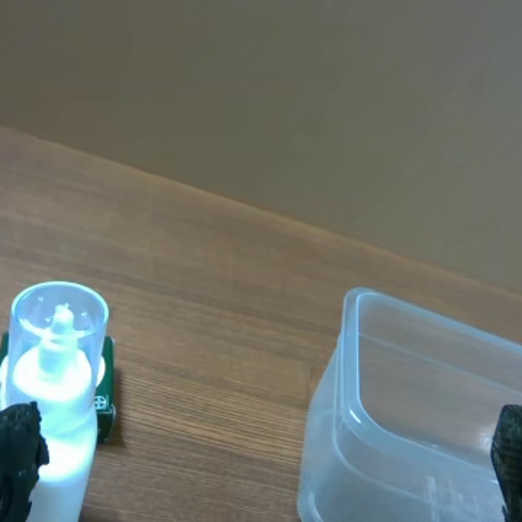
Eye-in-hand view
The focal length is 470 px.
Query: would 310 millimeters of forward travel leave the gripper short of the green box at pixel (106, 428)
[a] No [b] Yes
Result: a
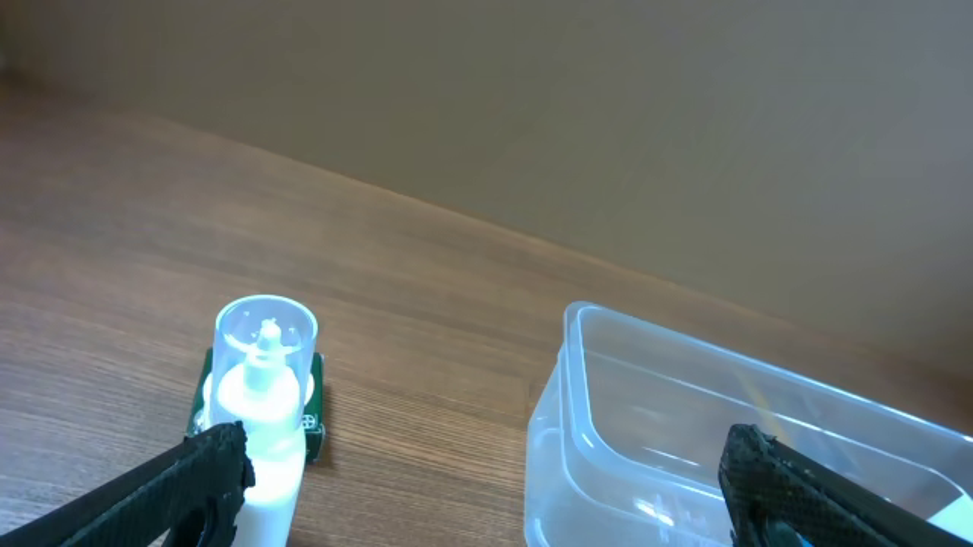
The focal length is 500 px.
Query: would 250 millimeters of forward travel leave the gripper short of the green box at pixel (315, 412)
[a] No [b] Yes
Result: a
